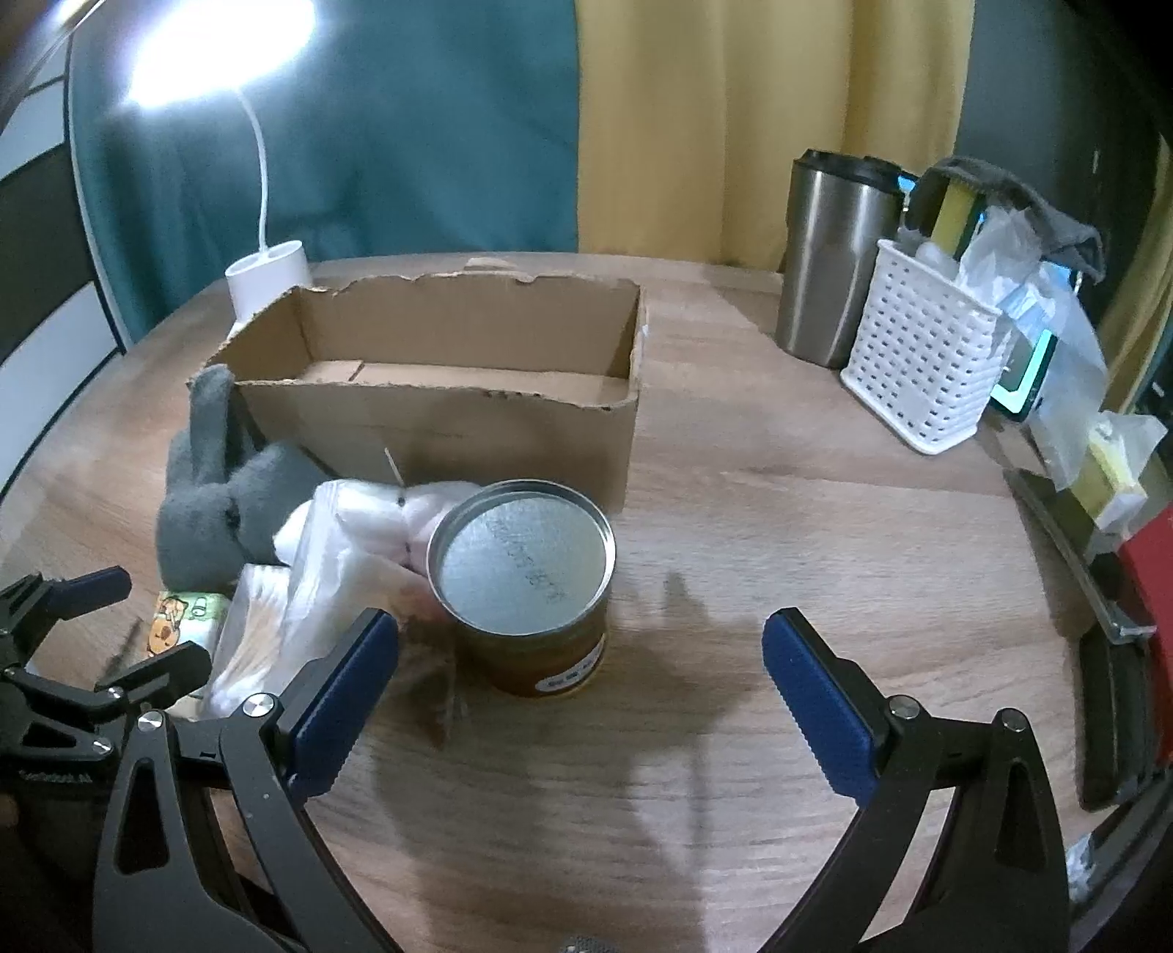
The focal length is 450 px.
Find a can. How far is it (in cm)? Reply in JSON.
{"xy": [519, 561], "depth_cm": 12.8}
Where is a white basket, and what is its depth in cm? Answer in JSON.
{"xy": [926, 362], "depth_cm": 21.3}
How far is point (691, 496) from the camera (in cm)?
22.0
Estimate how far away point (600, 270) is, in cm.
43.9
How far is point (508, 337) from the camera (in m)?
0.274
